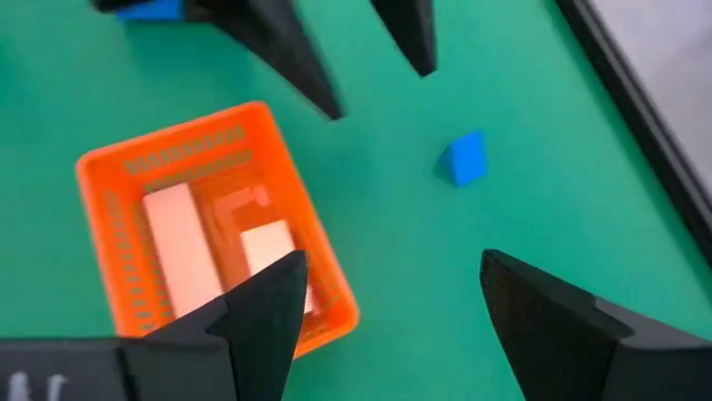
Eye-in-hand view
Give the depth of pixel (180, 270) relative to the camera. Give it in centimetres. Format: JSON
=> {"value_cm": 22.5}
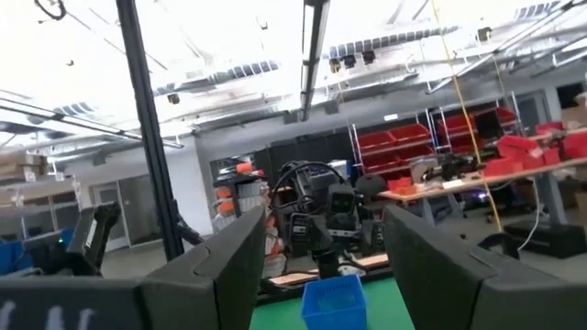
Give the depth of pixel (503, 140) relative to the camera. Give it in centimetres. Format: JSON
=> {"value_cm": 242.5}
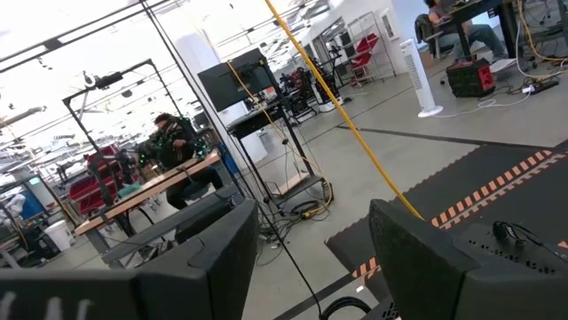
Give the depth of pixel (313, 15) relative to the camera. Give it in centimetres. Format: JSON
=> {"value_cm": 528.3}
